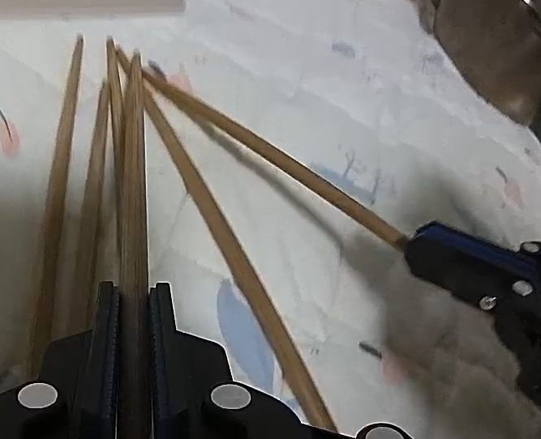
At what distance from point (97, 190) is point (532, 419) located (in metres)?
0.259

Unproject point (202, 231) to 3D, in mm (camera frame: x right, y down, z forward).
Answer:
(-29, 5, 211)

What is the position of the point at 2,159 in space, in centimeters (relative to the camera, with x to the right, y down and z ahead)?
(-11.0, -2.4, 18.4)

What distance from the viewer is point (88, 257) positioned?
17.8 cm

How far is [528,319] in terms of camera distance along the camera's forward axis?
0.152m

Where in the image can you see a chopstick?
[131, 176]

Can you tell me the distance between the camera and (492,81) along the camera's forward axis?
0.426m

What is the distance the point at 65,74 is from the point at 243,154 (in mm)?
99

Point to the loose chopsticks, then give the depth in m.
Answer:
(62, 168), 0.194 m

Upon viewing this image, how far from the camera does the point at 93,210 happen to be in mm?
191

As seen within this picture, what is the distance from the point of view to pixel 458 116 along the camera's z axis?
0.390 metres

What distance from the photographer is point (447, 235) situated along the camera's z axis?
19.0cm

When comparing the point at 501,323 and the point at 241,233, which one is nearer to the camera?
the point at 501,323

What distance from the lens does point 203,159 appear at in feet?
0.769

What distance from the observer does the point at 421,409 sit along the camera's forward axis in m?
0.209

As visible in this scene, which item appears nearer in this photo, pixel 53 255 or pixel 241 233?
pixel 53 255

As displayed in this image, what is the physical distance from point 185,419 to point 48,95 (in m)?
0.188

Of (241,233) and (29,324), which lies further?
(241,233)

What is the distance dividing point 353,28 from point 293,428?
0.382 metres
